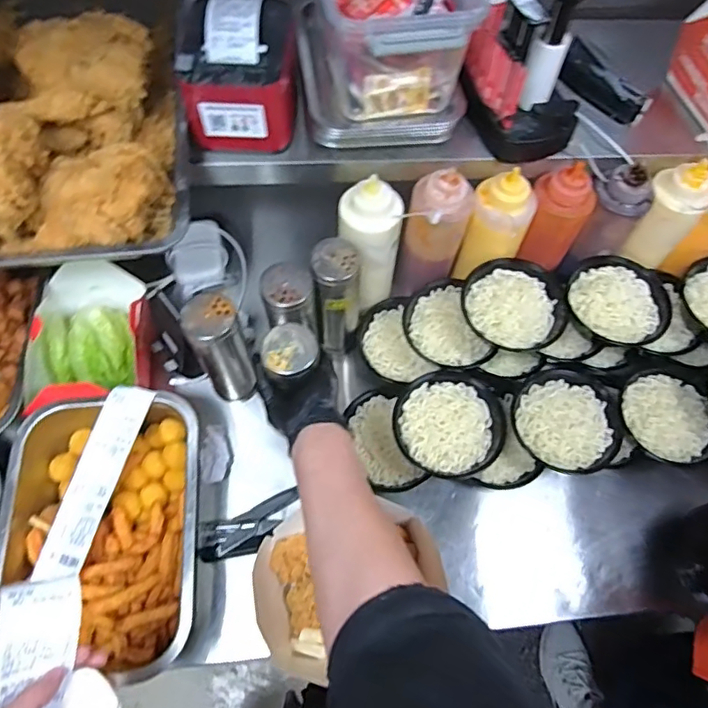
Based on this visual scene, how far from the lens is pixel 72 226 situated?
575mm

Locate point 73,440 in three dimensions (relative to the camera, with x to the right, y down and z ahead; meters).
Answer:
(-0.360, 0.110, 0.733)

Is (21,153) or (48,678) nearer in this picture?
(48,678)

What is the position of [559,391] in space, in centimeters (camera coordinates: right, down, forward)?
(27.3, 4.8, 73.4)

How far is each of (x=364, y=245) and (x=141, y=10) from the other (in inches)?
19.33

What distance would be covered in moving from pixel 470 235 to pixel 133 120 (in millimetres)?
450

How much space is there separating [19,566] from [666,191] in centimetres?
91.7

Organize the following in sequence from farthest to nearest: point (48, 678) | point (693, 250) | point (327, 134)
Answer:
1. point (693, 250)
2. point (327, 134)
3. point (48, 678)

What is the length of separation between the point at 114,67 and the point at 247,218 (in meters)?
0.551

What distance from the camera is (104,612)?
2.029 feet

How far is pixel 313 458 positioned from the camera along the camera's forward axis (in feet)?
1.760

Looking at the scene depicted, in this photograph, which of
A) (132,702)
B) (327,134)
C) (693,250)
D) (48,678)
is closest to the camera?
(48,678)

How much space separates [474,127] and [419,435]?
0.392m

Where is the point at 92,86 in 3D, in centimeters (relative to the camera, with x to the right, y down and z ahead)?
(-27.1, -28.0, 58.6)

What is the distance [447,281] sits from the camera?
0.777 m

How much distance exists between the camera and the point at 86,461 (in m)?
0.673

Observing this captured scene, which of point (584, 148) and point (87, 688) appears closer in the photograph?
point (87, 688)

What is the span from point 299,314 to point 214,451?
0.740ft

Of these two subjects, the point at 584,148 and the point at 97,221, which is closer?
the point at 97,221

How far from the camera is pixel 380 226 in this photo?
2.298ft

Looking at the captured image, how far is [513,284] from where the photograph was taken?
2.423 feet

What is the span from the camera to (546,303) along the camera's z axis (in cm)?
73.3

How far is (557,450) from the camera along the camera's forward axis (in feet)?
2.283
